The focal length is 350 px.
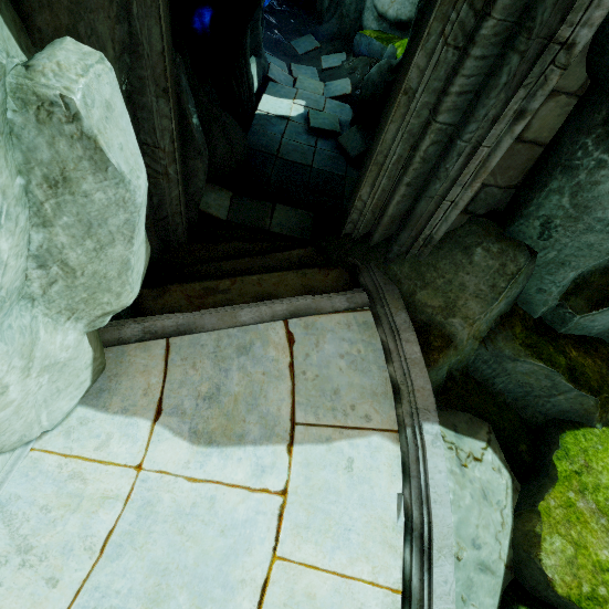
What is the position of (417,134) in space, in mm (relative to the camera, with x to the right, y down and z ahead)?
(1263, -1898, 3970)

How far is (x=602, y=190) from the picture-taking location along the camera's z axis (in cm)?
330

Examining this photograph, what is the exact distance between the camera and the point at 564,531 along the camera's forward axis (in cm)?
433

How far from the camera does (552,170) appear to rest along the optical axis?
3462 mm

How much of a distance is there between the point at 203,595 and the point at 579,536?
4.54 m

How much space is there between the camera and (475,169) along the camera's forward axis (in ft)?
12.2

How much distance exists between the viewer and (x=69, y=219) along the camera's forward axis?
2053 mm

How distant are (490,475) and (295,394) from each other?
2.94 m

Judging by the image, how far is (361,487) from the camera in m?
3.69

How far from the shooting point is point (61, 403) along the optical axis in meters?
3.31

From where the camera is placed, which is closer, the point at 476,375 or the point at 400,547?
the point at 400,547

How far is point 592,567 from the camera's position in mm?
4191

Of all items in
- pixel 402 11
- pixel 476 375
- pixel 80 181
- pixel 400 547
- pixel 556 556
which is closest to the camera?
pixel 80 181

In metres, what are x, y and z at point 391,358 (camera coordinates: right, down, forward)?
(1.13, 0.71, 4.55)

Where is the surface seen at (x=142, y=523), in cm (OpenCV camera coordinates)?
(-145, 197, 316)

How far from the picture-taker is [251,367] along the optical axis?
164 inches

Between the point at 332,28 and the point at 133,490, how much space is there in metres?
13.6

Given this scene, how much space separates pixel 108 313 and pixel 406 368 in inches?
131

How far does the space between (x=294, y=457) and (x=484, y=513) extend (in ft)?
8.67

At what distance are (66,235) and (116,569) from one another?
2767 mm

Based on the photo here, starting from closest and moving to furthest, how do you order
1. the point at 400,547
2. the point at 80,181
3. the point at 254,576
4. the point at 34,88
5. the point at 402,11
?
the point at 34,88 < the point at 80,181 < the point at 254,576 < the point at 400,547 < the point at 402,11

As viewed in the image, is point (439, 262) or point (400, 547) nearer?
point (400, 547)

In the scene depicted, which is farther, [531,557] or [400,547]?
[531,557]
